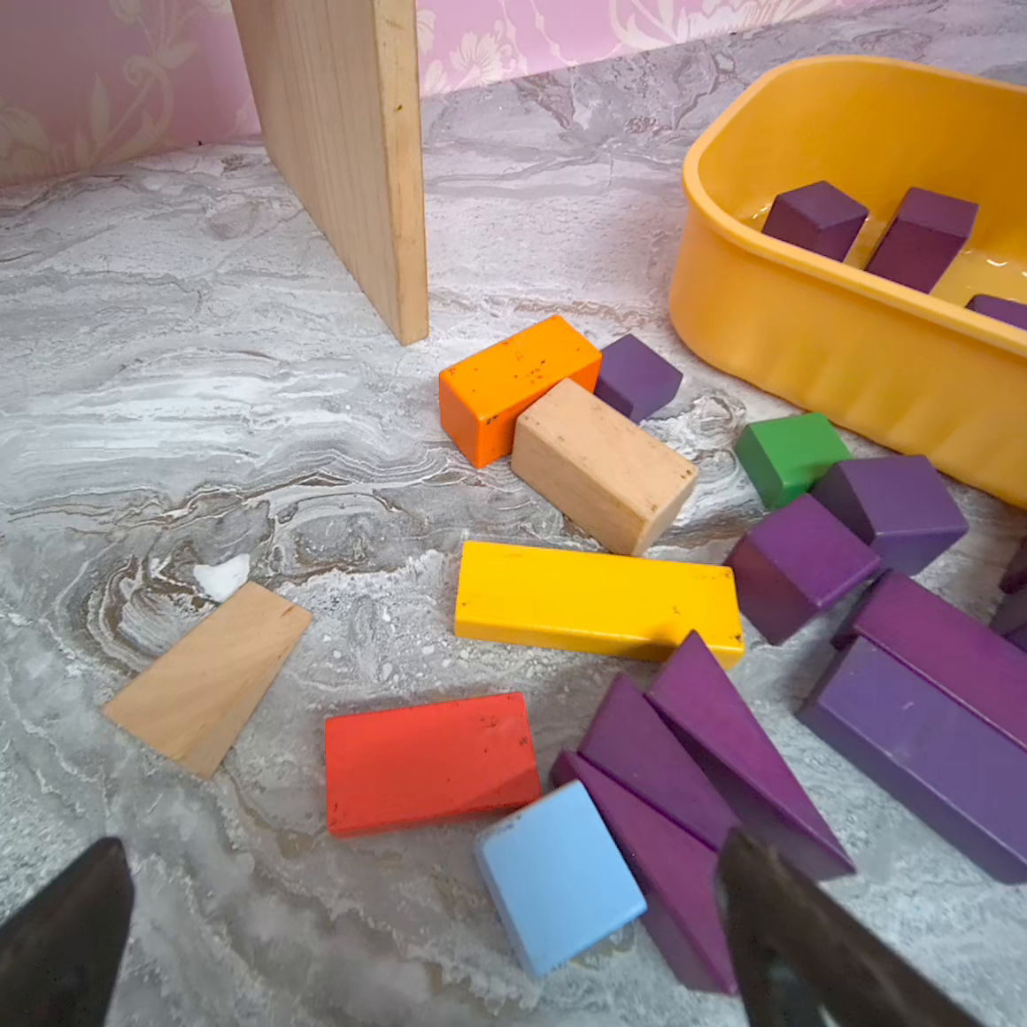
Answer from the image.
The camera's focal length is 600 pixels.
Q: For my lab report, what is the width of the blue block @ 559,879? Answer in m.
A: around 0.032m
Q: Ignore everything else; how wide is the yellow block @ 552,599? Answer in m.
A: around 0.032m
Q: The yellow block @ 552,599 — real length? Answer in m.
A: around 0.090m
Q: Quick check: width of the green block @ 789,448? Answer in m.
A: around 0.035m
